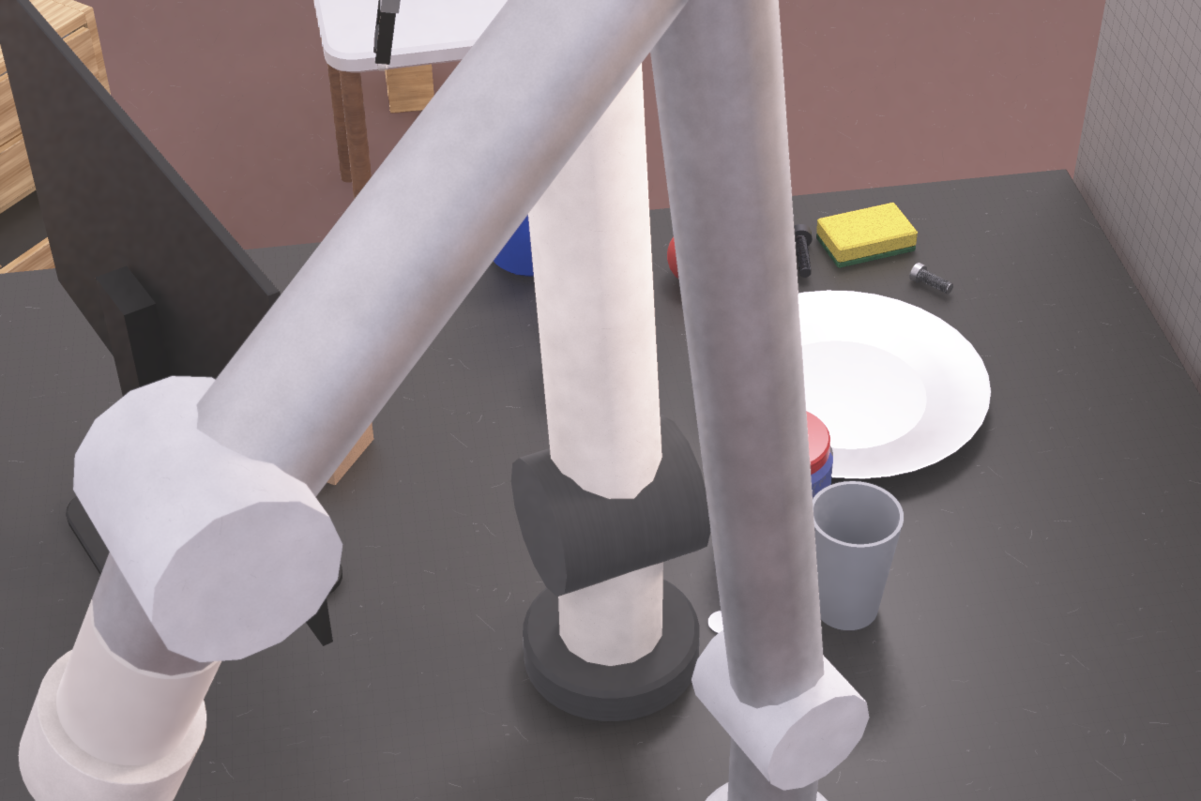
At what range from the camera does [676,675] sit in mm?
1463

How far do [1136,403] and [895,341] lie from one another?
0.225 metres

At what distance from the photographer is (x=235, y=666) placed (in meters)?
1.515

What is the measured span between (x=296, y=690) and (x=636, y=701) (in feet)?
0.877

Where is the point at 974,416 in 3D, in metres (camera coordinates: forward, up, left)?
(1.700, -0.015, -0.330)

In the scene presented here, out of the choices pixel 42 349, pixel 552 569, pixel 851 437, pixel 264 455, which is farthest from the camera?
pixel 42 349

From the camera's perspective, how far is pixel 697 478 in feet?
4.514

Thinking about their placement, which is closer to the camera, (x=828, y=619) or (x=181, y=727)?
(x=181, y=727)

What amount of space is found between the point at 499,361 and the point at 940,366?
0.407 m

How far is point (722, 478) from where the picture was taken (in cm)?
107.2

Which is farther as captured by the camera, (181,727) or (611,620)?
(611,620)

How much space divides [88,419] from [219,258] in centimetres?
56.7

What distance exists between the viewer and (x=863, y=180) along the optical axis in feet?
10.163

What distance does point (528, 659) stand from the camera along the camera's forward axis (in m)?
1.482

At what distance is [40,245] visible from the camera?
2.521m

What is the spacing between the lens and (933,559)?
159.5 cm

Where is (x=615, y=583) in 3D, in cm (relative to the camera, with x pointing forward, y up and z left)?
(140.7, -13.4, -1.1)
